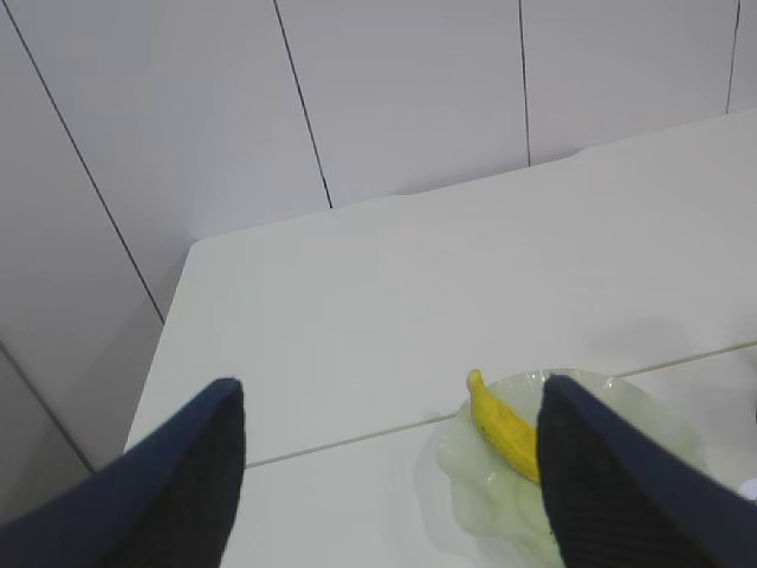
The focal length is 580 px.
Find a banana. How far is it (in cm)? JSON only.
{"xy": [503, 428], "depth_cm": 54.9}
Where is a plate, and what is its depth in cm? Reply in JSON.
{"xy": [495, 502], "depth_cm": 53.0}
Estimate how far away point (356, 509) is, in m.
0.564
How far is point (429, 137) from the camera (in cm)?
110.1
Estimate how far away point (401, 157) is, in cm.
111.8
